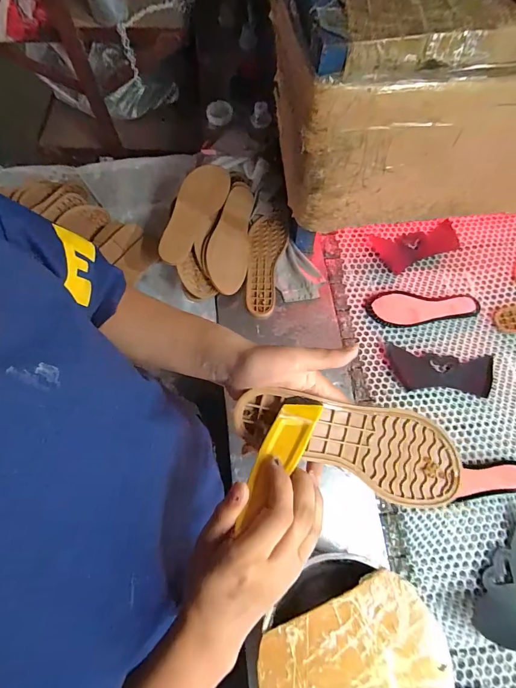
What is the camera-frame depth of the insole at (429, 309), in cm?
74.2
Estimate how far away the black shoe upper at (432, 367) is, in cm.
70.0
